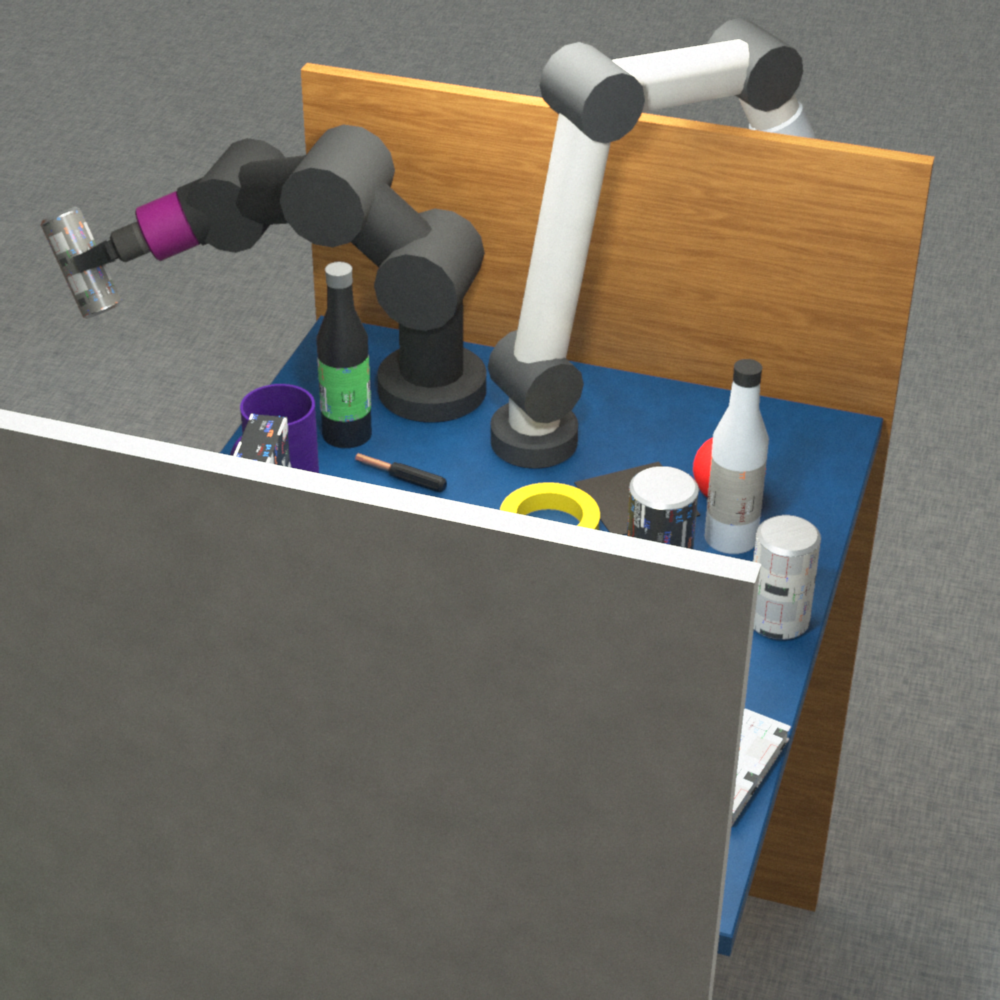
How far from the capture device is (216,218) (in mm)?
2431

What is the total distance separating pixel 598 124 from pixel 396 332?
1.825 feet

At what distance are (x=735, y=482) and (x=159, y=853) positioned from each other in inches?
31.18

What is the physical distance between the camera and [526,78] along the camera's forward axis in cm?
522.7

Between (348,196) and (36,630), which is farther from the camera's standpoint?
(348,196)

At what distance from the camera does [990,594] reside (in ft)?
11.685

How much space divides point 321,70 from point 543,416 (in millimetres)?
512

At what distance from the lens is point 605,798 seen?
4.739ft

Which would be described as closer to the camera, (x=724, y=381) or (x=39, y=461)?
(x=39, y=461)

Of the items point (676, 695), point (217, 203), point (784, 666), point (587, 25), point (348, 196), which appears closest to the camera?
point (676, 695)

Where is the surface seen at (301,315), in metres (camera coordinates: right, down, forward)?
(-0.434, -0.403, 4.293)

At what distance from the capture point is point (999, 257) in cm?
450.5

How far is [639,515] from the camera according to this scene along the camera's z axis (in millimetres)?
2106

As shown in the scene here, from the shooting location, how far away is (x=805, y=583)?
203.5cm

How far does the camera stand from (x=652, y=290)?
2412 mm

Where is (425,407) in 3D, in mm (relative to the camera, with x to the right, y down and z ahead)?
(-90, -112, 2373)

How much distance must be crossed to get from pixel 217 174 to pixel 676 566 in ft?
4.211
